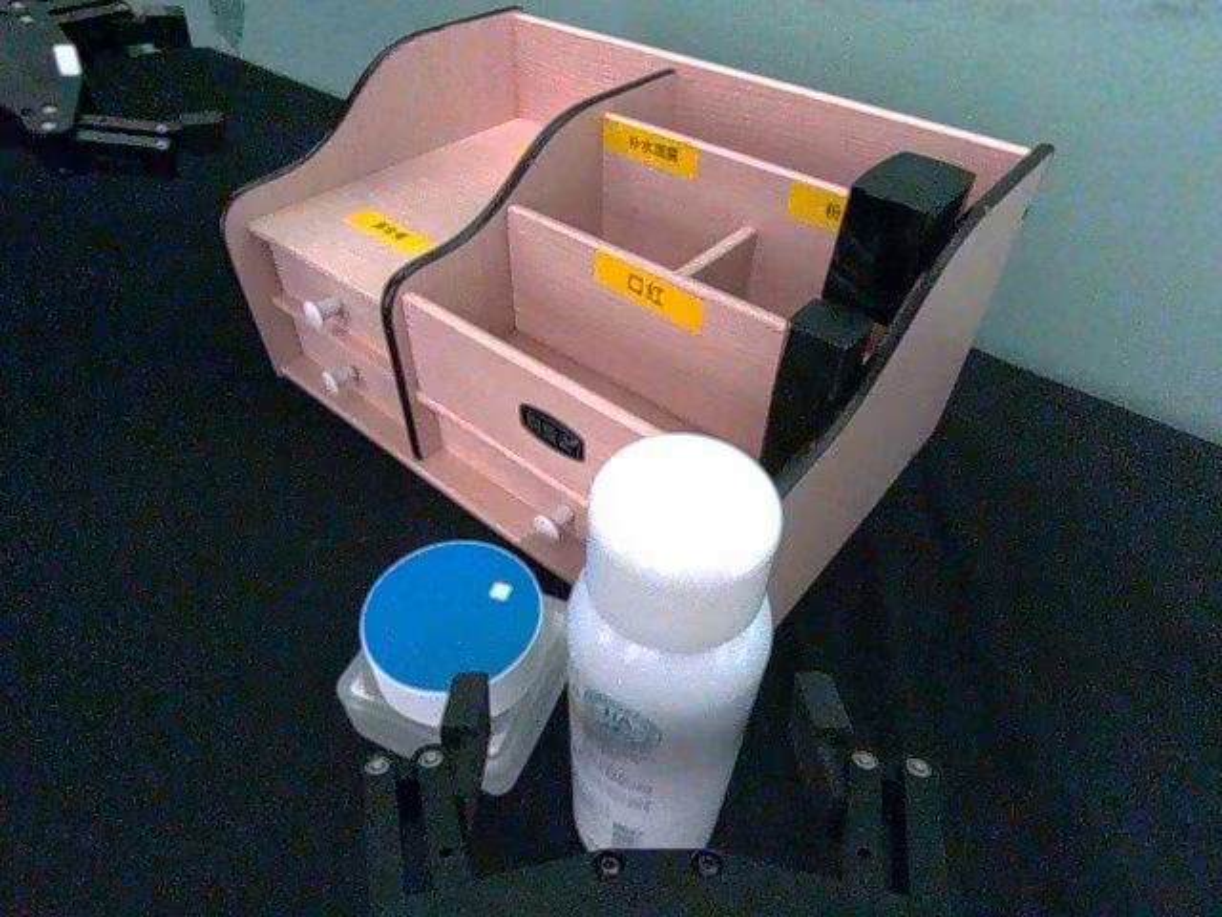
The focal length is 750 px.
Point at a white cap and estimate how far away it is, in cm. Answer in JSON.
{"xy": [682, 535], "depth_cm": 12.9}
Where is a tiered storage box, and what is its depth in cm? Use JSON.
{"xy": [478, 373], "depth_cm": 27.4}
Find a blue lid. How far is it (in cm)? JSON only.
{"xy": [449, 640], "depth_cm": 21.7}
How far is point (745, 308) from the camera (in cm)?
25.0
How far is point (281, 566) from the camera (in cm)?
30.3
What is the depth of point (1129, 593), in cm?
29.7
